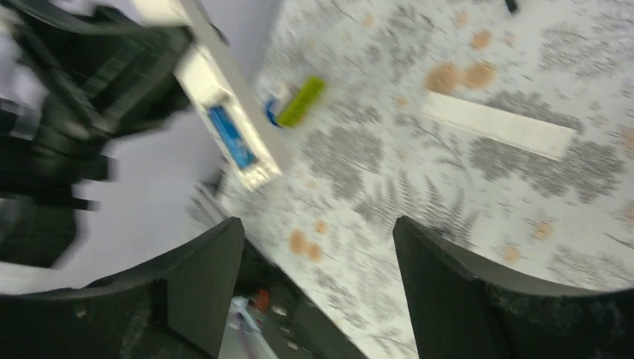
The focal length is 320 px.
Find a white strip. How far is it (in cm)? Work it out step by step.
Pixel: (542, 137)
Edges: (423, 107), (567, 145)
Size in the image = sqrt((567 - 423)**2 + (145 - 107)**2) = 149 px
Actual size ~ 14.7 cm
Depth = focal length * actual size / size in the image = 320 * 14.7 / 149 = 31.6 cm
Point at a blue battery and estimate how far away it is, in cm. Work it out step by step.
Pixel: (243, 156)
Edges: (212, 108), (248, 164)
Size in the image = sqrt((248 - 212)**2 + (164 - 108)**2) = 67 px
Actual size ~ 4.1 cm
Depth = focal length * actual size / size in the image = 320 * 4.1 / 67 = 19.6 cm
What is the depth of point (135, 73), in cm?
19.7
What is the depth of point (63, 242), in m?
0.287
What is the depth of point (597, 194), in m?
0.261
